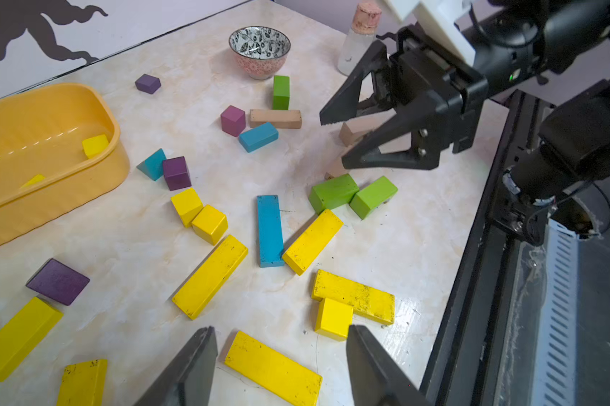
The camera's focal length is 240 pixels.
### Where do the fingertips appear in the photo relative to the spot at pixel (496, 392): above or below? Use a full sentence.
The fingertips appear above the spot at pixel (496, 392) in the photo.

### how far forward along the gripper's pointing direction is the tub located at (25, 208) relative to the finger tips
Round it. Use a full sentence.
The forward offset of the tub located at (25, 208) from the gripper's fingertips along the gripper's pointing direction is 16 cm.

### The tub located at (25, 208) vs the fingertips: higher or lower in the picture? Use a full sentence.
The tub located at (25, 208) is higher in the picture.

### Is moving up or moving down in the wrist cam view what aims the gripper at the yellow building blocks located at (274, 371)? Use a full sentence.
For the fingers to point right at the yellow building blocks located at (274, 371), the wrist-cam view says move down.

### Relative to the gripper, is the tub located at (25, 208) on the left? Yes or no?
Yes

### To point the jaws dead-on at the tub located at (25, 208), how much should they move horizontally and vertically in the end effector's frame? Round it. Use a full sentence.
It's 27 cm left and 3 cm down in the gripper's frame.

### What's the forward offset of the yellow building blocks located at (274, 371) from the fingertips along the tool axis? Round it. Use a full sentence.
In the gripper's forward direction, the gap from the tips to the yellow building blocks located at (274, 371) measures 7 cm.

